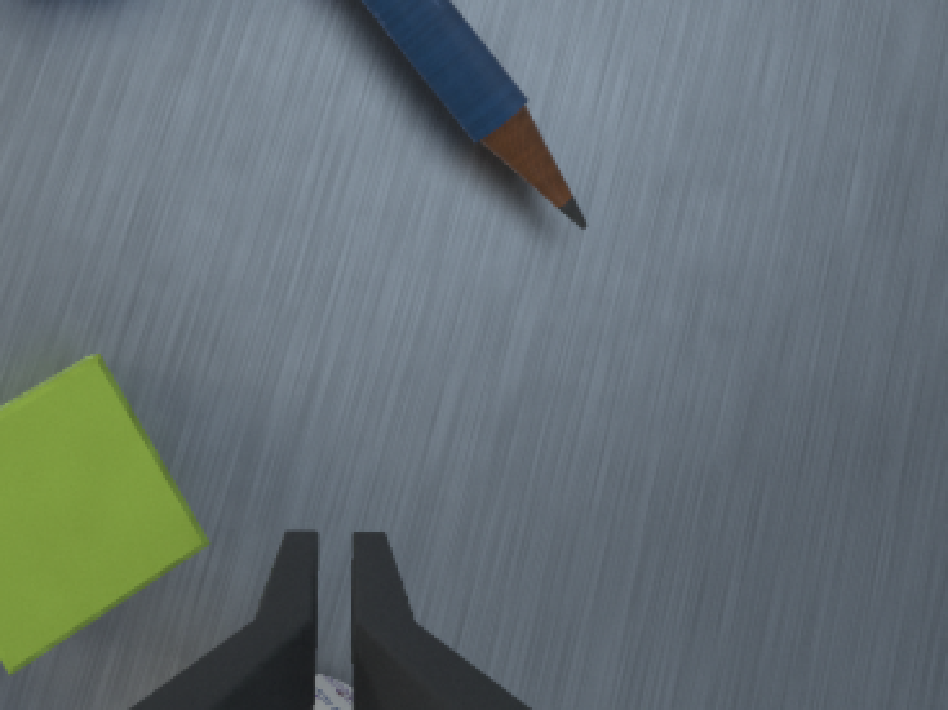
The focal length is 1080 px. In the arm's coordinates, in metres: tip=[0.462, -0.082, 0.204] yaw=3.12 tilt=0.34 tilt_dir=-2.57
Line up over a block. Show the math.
Block: at (50, 509)
Where the gripper would land: (202, 497)
Error right in the picture ~ -0.036 m
Error up in the picture ~ 0.002 m
Picture right, in the arm's axes = (cos(yaw), sin(yaw)) = (cos(3.12), sin(3.12)) = (-1.000, 0.022)
Picture up, in the arm's axes = (-sin(yaw), cos(yaw)) = (-0.022, -1.000)
Move = error right * picture right + error up * picture up = -0.036 * (-1.000, 0.022) + 0.002 * (-0.022, -1.000) = (0.036, -0.003) m
Goal = tip + move = (0.462, -0.082) + (0.036, -0.003) = (0.498, -0.085) m
Distance to move = sqrt(0.036**2 + (-0.003)**2) = 0.036 m
Lined up before the move (within 0.02 m)? 0.036 >= 0.02, so no
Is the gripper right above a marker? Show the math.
Marker: at (445, 52)
Where the gripper would land: (202, 497)
Error right in the picture ~ 0.054 m
Error up in the picture ~ 0.105 m
Picture right, in the arm's axes = (cos(yaw), sin(yaw)) = (cos(3.12), sin(3.12)) = (-1.000, 0.022)
Picture up, in the arm's axes = (-sin(yaw), cos(yaw)) = (-0.022, -1.000)
Move = error right * picture right + error up * picture up = 0.054 * (-1.000, 0.022) + 0.105 * (-0.022, -1.000) = (-0.056, -0.104) m
Goal = tip + move = (0.462, -0.082) + (-0.056, -0.104) = (0.406, -0.186) m
Distance to move = sqrt((-0.056)**2 + (-0.104)**2) = 0.118 m
Lined up (within 0.02 m)? 0.118 >= 0.02, so no
